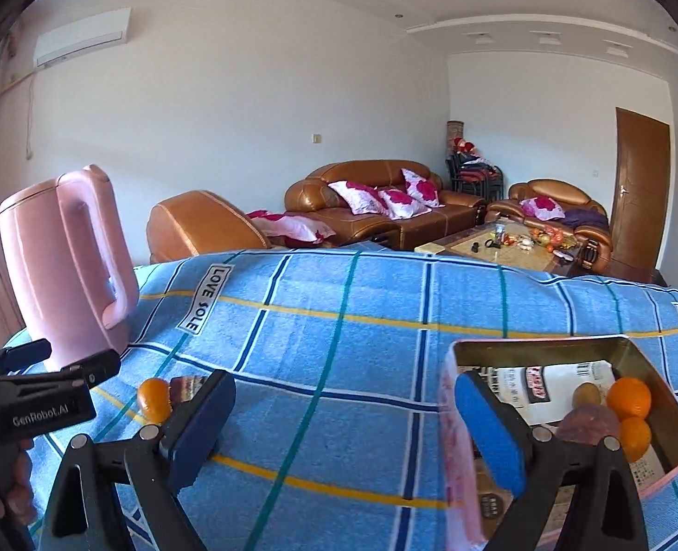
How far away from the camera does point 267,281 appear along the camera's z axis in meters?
0.30

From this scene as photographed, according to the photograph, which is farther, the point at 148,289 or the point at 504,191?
the point at 504,191

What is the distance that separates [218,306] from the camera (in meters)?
0.29

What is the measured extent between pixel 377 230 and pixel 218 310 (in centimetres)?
175.7

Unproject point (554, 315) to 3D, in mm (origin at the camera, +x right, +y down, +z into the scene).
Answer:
(214, 36, 222)

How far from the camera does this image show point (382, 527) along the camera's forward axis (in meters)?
0.11

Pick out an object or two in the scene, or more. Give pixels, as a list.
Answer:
- tin [656,376]

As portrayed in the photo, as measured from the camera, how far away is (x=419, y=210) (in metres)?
2.48

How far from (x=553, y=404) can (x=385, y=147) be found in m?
3.36

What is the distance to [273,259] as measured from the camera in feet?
1.07

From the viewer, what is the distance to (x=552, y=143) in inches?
109.13

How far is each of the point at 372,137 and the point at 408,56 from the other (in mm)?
1503

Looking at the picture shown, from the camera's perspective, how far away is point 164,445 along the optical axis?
0.06 meters

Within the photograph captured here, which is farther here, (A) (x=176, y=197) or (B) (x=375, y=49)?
(B) (x=375, y=49)

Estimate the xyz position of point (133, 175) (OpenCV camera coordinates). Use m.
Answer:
(-1.489, -0.751, 1.585)

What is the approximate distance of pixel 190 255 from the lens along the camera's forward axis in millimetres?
922

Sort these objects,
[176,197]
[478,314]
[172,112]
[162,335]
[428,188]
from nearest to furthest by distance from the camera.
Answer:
[478,314]
[162,335]
[176,197]
[172,112]
[428,188]

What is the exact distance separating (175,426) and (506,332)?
0.859ft
